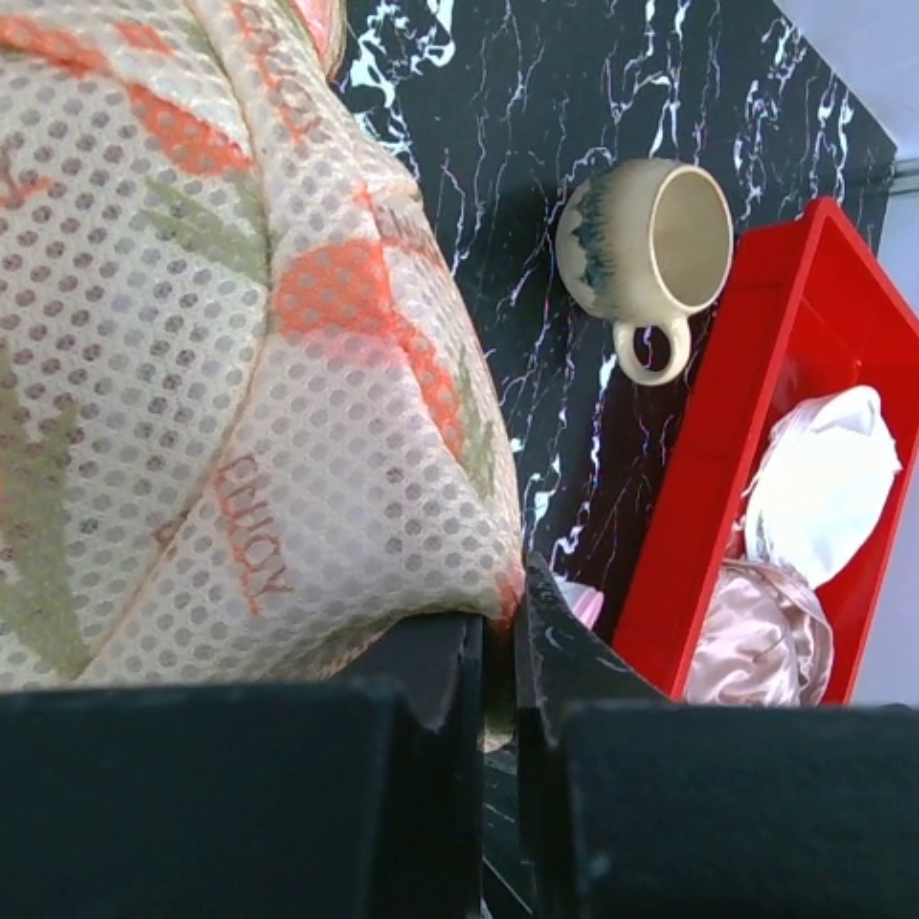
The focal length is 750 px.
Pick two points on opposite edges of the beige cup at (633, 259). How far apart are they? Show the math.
Physical span ≈ 10.8 cm
Edge pixels: (559, 225), (716, 297)
Span in pixels = √((716 - 559)² + (297 - 225)²) = 173 px
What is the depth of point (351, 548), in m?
0.100
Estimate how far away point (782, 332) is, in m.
0.546
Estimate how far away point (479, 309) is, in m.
0.456
